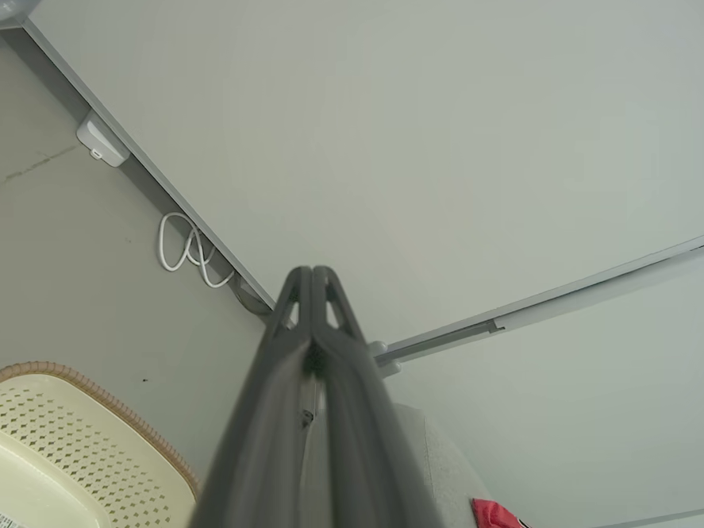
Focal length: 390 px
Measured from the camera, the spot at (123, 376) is five hundred sixty-one millimetres away.
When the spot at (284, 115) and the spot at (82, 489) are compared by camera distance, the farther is the spot at (284, 115).
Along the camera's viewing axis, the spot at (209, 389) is seven hundred six millimetres out.
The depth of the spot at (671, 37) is five hundred fifty-three millimetres.
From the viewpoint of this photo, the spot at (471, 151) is six hundred sixty-three millimetres away.
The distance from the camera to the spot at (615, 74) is five hundred eighty-six millimetres.
